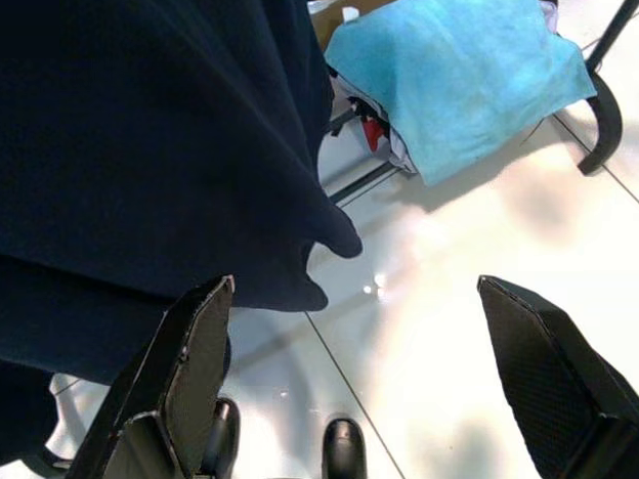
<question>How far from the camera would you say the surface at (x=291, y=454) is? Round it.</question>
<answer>The camera is 27 inches from the surface at (x=291, y=454).</answer>
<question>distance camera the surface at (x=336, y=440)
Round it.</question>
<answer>25 inches, roughly.</answer>
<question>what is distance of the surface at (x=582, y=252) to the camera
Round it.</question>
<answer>27 inches or so.</answer>
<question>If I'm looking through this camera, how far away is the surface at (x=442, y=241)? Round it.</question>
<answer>28 inches from the camera.</answer>
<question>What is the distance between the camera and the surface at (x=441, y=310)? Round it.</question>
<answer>Roughly 27 inches.</answer>
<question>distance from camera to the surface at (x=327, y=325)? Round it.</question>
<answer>Roughly 28 inches.</answer>
